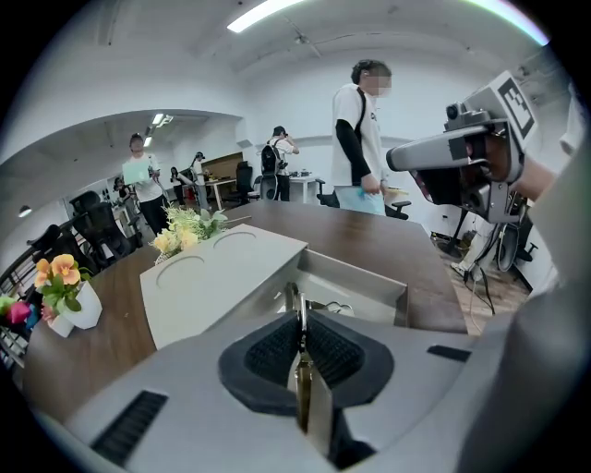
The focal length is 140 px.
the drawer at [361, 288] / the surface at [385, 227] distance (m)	0.321
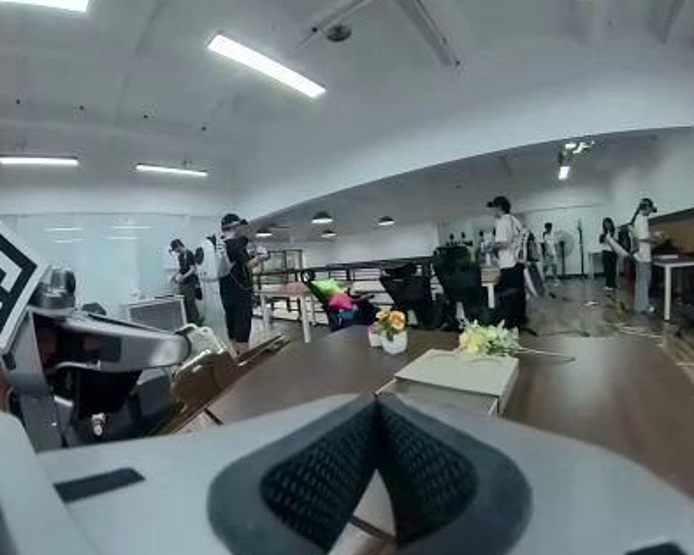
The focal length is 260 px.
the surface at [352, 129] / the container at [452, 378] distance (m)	3.826
